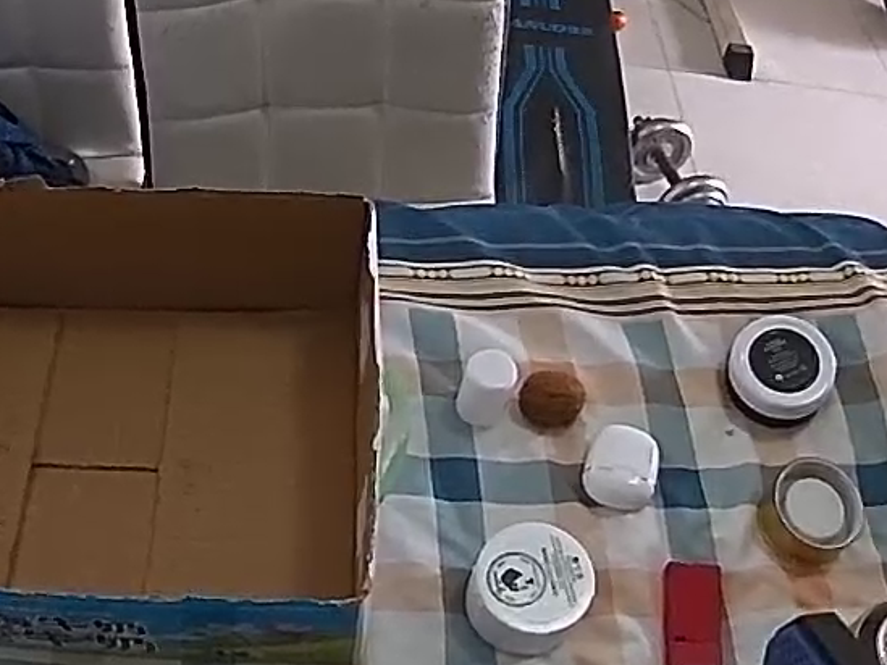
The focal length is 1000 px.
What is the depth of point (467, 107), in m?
1.07
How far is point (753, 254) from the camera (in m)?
0.68
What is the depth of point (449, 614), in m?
0.55
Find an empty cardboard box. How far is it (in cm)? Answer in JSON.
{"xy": [88, 430], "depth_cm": 61.1}
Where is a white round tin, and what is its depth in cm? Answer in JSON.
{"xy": [527, 586], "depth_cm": 52.3}
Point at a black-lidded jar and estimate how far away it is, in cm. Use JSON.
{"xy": [782, 370], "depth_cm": 61.7}
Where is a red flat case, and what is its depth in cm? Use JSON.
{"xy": [693, 615], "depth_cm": 54.0}
